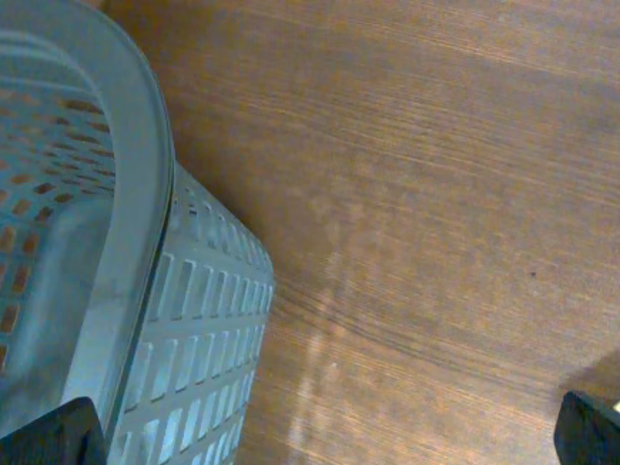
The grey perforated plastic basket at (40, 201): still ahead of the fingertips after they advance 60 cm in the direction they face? No.
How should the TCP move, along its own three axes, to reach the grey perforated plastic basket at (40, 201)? Go 265 mm left, 65 mm down and 324 mm forward.
